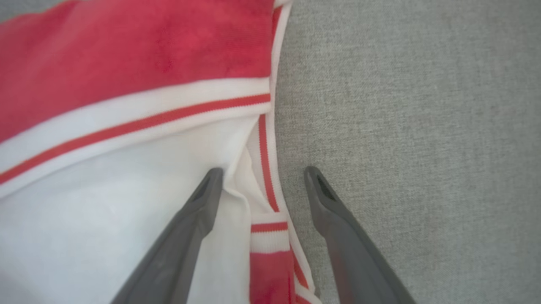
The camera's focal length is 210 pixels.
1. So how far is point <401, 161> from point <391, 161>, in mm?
5mm.
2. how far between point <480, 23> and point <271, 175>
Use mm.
140mm.
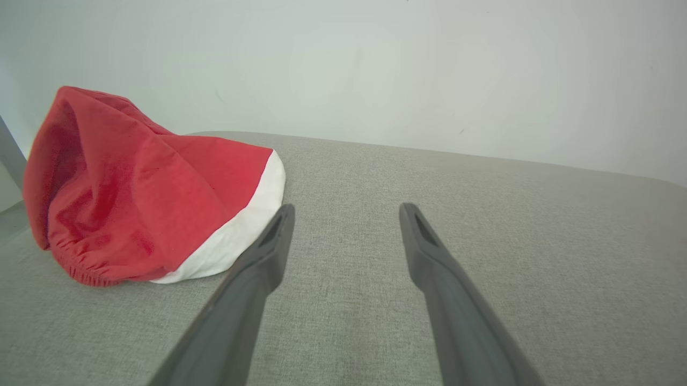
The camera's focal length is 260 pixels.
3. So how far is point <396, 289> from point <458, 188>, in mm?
190mm.
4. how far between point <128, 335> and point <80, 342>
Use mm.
31mm.
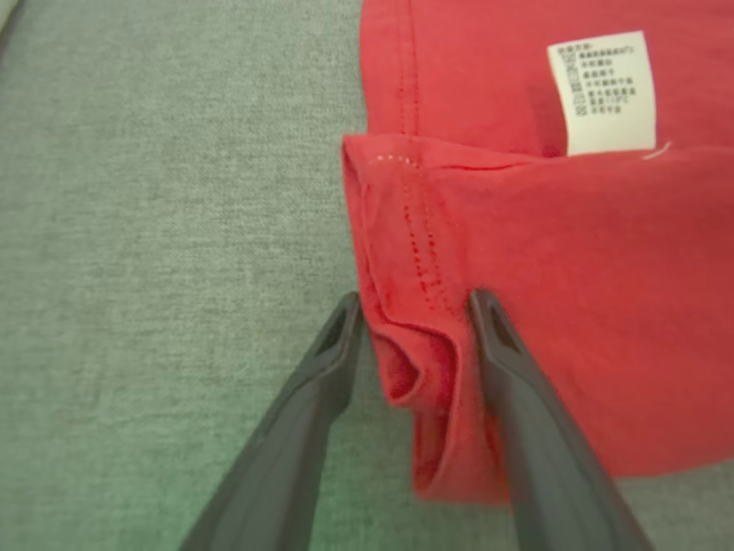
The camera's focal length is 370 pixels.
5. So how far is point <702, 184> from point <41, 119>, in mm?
204mm.
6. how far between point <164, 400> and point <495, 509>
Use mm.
84mm.
